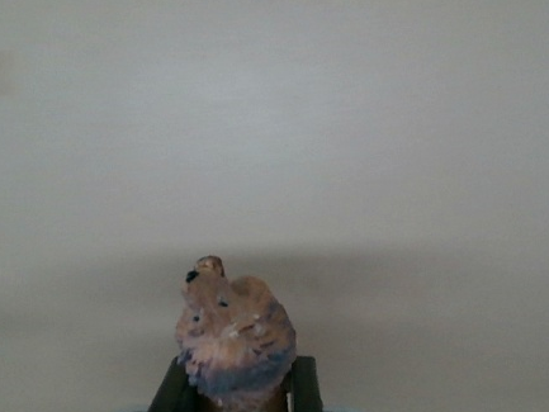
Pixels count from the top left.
<question>Based on this photo, what's the distance between the lion statue at (235, 353) and point (524, 141)?</question>
<answer>11.2 in</answer>
<question>How far into the scene is point (474, 374), counting from the camera?</question>
<answer>13.4 in</answer>
<question>Which has the lower depth value, the lion statue at (235, 353) or point (306, 274)?</question>
<answer>The lion statue at (235, 353)</answer>
<question>Give an estimate of the distance between point (474, 374) and point (381, 189).</question>
<answer>5.7 in</answer>
<question>i need the depth for point (287, 328)</question>
<answer>5.5 in</answer>
<question>i need the depth for point (56, 285)</question>
<answer>12.9 in</answer>
<question>Is point (524, 141) less than 6 in from the camera? (yes/no)</question>
<answer>No</answer>
<question>What's the length of the vector from point (287, 328) to point (292, 174)?</question>
<answer>7.8 in</answer>
